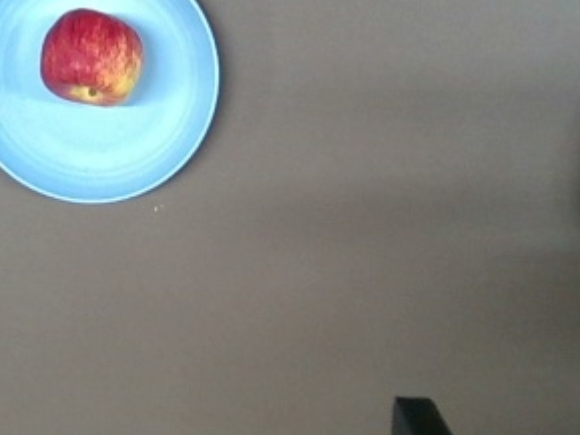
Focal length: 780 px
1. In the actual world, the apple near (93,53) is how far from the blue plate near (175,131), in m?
It's about 0.108 metres.
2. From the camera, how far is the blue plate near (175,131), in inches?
24.0 inches from the camera.
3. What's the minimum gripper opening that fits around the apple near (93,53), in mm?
71 millimetres, roughly.
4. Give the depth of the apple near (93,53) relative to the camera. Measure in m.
Approximately 0.531 metres.
